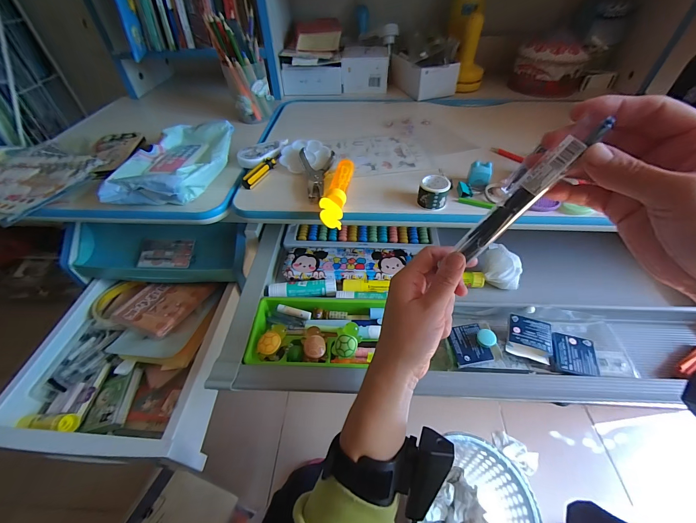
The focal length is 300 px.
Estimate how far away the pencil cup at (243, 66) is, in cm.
54.6
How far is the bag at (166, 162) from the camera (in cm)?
43.5
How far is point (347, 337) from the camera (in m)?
0.350
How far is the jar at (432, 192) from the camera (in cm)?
38.7
